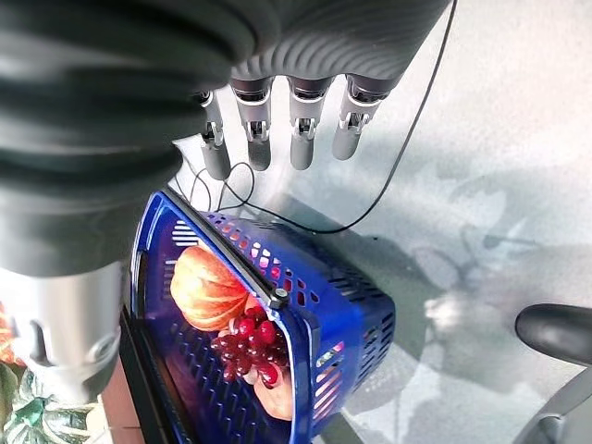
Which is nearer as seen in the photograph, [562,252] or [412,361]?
[562,252]

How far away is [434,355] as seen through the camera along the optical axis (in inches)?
20.80

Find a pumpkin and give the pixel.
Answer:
[208,288]

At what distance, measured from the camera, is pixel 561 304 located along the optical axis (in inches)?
16.13

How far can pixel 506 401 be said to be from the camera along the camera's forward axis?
45.8 centimetres

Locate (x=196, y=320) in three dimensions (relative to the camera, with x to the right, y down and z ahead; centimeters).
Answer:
(-15.5, 14.1, 52.4)

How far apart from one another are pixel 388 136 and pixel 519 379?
0.460 metres

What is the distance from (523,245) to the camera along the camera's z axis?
44.1 centimetres

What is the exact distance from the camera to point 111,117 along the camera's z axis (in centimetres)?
4.7

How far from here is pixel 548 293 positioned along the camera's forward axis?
1.387 feet

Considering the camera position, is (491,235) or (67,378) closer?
(67,378)

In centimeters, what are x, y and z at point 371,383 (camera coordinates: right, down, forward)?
(18.0, 29.2, 61.0)

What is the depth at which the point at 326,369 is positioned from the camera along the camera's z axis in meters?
0.310

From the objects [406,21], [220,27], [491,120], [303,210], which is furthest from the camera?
[303,210]

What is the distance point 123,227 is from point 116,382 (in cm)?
50.6

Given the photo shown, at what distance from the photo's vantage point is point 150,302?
59.5 centimetres

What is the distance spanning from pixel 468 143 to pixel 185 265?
1.698 ft

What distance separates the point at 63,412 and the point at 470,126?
0.775m
